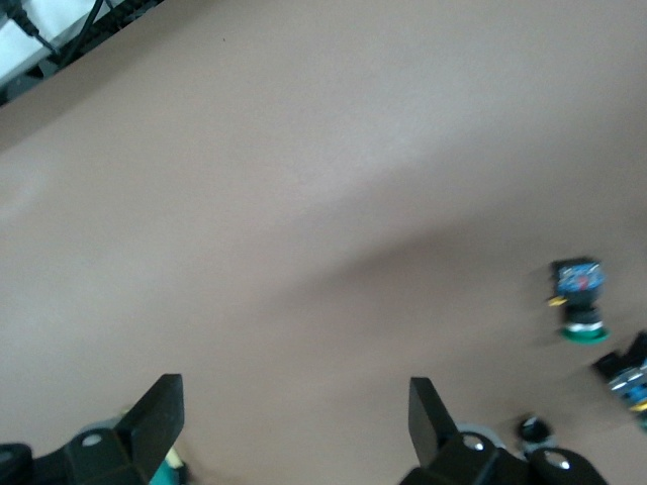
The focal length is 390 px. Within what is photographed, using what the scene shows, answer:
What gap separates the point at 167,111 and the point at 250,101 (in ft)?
0.318

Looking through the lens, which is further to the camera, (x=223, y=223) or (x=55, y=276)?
(x=55, y=276)

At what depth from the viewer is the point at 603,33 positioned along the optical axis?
34.5cm

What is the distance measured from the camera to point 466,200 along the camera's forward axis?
394 millimetres

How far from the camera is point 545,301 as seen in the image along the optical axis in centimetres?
40.0

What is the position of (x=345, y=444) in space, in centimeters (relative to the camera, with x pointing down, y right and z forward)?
(24.5, 2.3, 47.6)

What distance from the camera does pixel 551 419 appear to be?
42.5 cm

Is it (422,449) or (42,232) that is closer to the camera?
(422,449)

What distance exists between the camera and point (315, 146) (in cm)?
40.9

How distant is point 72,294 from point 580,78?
0.619 meters

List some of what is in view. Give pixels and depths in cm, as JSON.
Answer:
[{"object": "green-capped button", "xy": [579, 301], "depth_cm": 37.2}]

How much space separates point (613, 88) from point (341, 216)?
278 millimetres

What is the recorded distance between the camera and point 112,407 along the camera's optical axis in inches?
20.73

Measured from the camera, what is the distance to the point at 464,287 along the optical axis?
1.352ft

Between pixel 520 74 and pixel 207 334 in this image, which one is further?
pixel 207 334

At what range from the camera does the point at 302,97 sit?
40.1cm

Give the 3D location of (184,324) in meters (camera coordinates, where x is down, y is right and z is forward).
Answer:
(0.100, -0.174, 0.481)

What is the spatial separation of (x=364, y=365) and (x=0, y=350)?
0.505m
